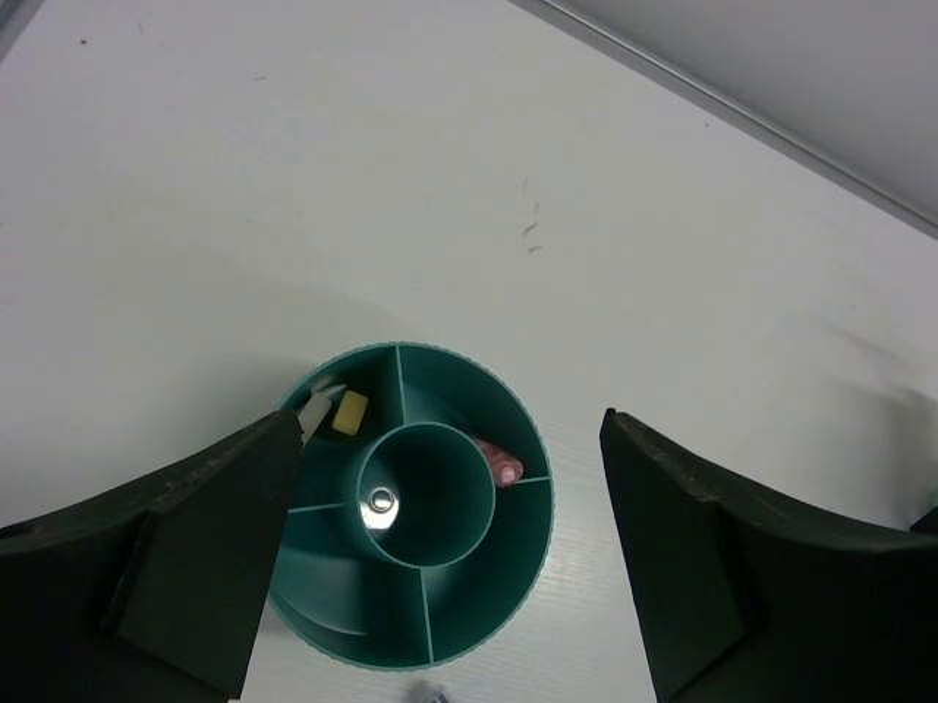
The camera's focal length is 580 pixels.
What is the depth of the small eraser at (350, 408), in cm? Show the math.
Real size: about 2.2 cm
Edge pixels: (343, 433), (356, 392)
Size in the image = sqrt((356 - 343)^2 + (433 - 392)^2) = 43 px
Depth = focal length * real size / size in the image = 580 * 2.2 / 43 = 29.7 cm
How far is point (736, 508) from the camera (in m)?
0.081
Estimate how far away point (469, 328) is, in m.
0.408
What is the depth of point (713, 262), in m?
0.519
